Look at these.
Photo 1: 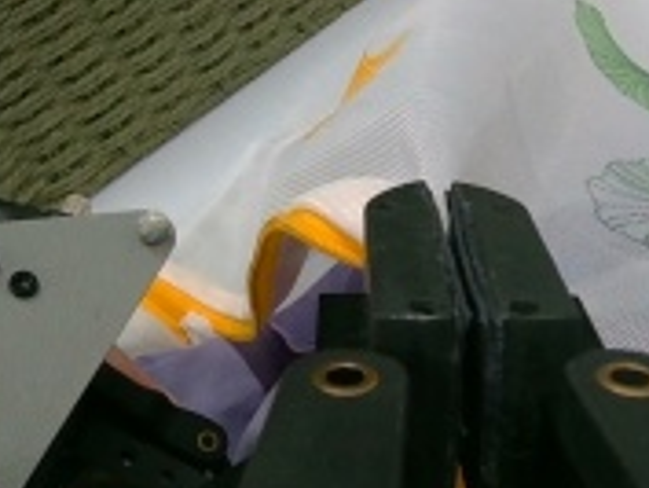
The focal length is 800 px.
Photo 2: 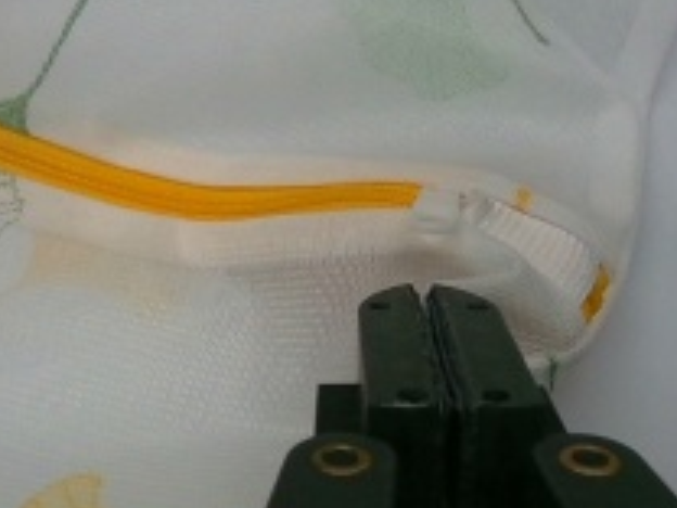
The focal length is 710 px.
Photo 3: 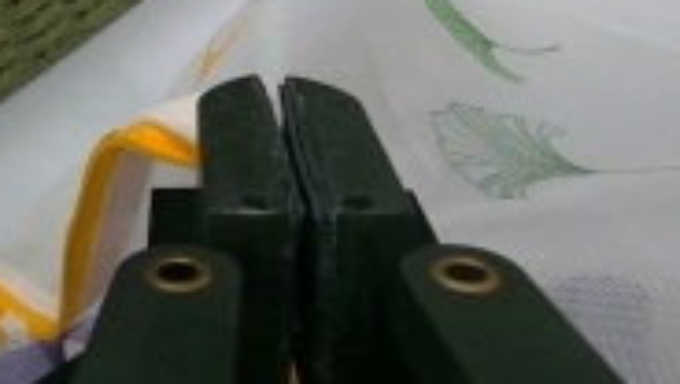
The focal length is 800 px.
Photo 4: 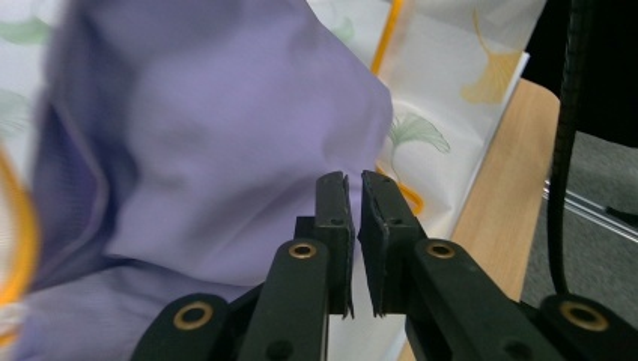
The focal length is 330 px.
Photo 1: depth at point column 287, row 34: 38.2 cm
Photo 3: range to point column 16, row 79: 34.8 cm
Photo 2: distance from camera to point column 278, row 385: 11.1 cm
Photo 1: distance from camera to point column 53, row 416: 11.5 cm
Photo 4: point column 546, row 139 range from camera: 27.4 cm
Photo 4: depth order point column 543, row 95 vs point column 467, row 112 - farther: point column 543, row 95
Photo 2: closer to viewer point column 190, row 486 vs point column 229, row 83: point column 190, row 486
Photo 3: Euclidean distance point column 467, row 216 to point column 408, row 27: 9.1 cm
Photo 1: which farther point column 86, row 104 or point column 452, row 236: point column 86, row 104
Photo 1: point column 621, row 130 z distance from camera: 30.7 cm
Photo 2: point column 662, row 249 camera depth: 14.1 cm
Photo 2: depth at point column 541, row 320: 11.9 cm
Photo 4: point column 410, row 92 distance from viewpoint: 24.8 cm
